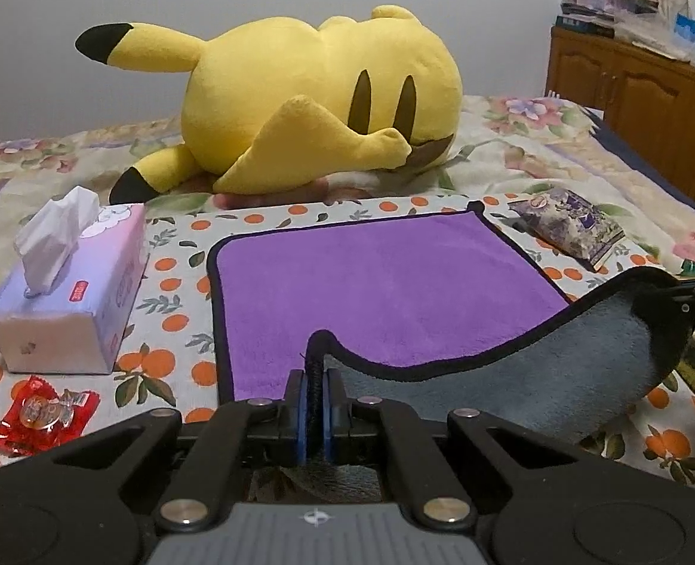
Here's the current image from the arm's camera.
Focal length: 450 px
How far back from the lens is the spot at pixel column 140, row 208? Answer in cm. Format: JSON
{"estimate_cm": 35.5}
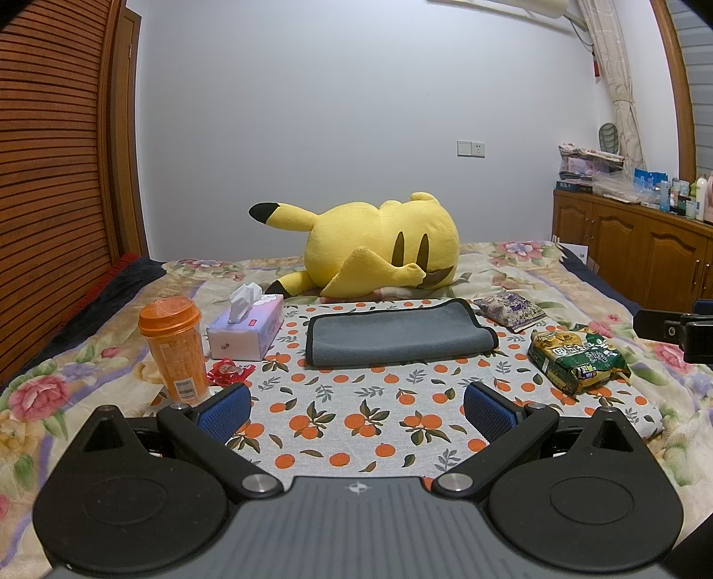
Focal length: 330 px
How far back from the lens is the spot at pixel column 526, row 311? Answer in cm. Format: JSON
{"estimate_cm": 60.1}
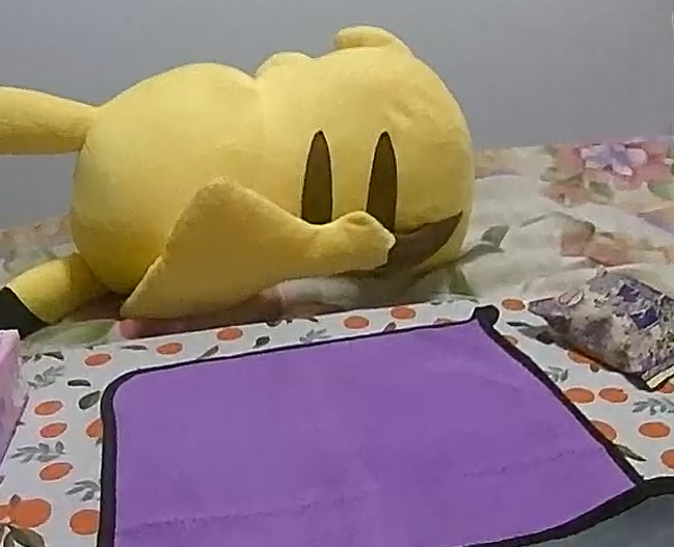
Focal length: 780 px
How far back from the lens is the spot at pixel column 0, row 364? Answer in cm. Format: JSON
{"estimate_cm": 46.2}
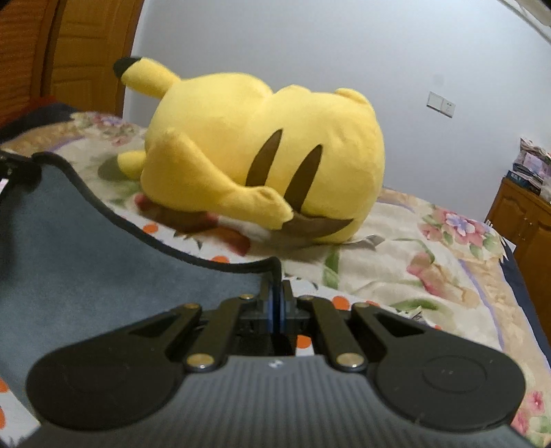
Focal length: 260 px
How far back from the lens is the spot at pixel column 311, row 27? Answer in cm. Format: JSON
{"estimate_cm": 105.5}
